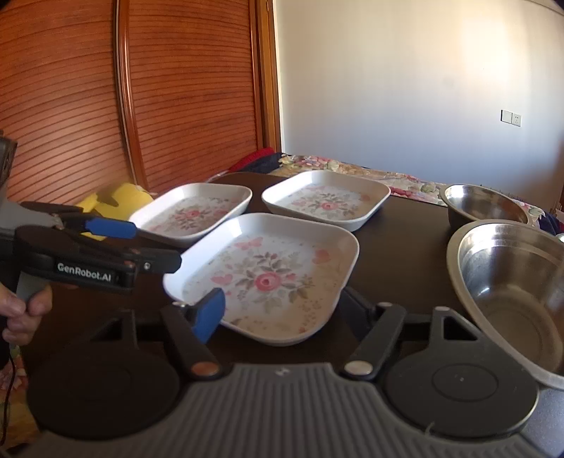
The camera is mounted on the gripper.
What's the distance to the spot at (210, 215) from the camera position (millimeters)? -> 332 mm
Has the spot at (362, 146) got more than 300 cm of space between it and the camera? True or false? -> false
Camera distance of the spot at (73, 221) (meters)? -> 0.16 m
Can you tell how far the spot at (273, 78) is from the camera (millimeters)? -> 1961 mm
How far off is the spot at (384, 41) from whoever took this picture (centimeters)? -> 142 cm
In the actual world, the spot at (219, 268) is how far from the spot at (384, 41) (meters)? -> 2.01 m
